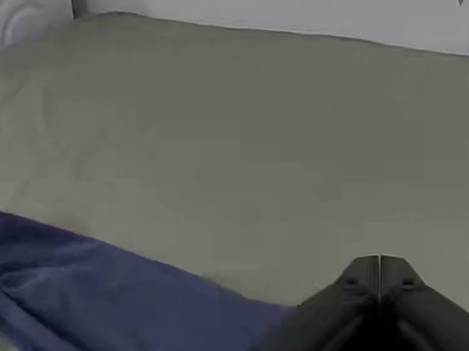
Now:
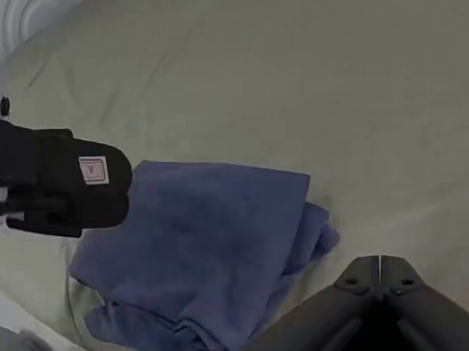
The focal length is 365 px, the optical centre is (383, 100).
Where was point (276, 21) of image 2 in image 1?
[267, 95]
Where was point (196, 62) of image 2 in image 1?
[182, 124]
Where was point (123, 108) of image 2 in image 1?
[99, 158]
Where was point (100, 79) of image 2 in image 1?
[78, 116]
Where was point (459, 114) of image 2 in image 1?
[448, 226]
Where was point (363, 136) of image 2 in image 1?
[352, 239]
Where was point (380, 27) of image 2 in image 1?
[371, 121]
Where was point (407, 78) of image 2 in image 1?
[397, 181]
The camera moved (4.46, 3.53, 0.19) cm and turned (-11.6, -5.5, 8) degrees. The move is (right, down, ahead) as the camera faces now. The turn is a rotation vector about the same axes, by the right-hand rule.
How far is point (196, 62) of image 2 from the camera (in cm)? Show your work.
In image 1: (182, 124)
Lens distortion: too large to triangulate
Depth ≈ 59.6 cm
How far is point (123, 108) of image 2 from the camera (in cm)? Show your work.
In image 1: (99, 158)
Lens distortion: too large to triangulate
Depth ≈ 49.4 cm
